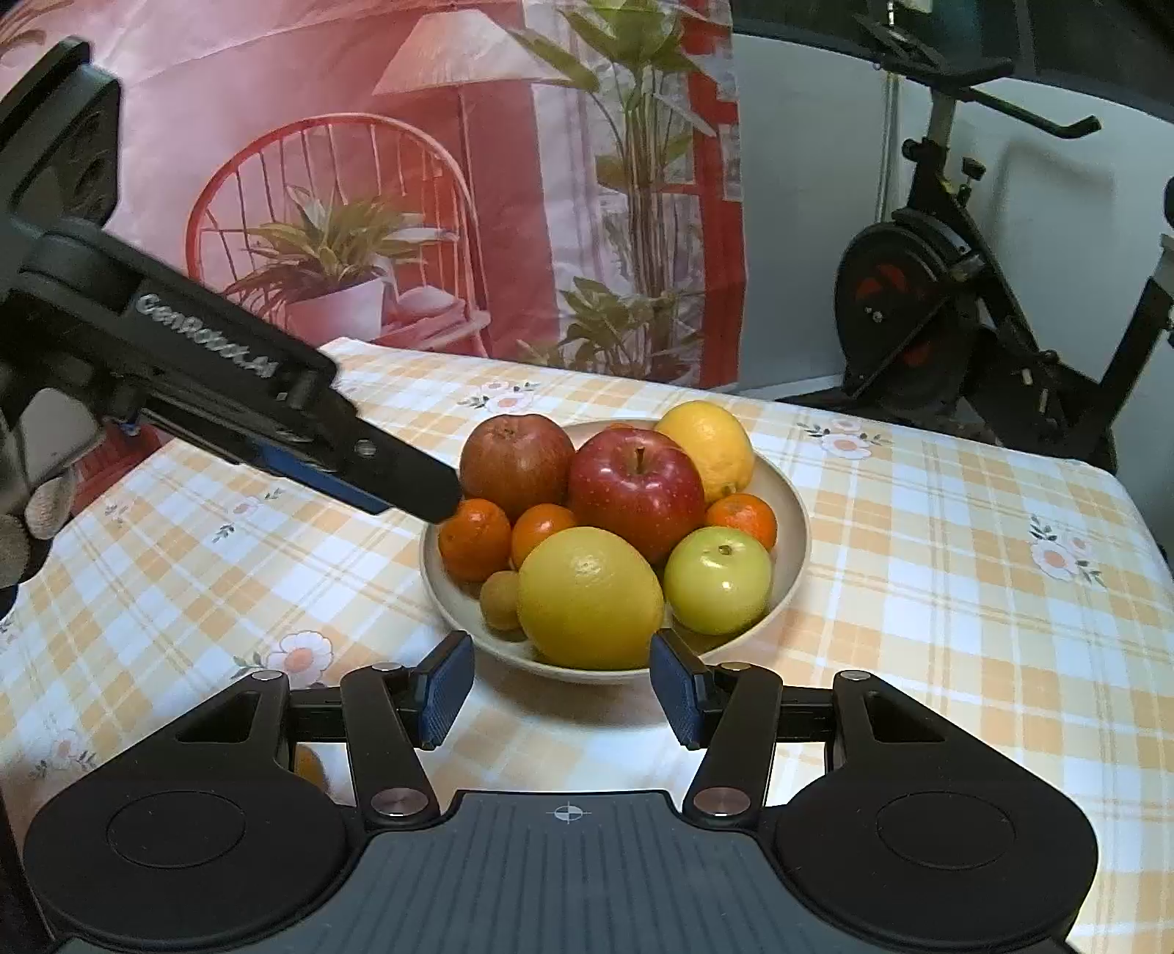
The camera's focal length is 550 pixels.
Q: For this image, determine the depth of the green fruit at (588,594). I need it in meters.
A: It's about 0.205 m away.
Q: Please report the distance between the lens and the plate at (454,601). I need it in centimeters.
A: That's 25.6 cm.
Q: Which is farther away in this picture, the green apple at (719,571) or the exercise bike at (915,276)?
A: The exercise bike is farther.
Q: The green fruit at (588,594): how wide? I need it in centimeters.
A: 5.7 cm
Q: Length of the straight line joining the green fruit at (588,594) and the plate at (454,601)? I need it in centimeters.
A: I get 8.0 cm.
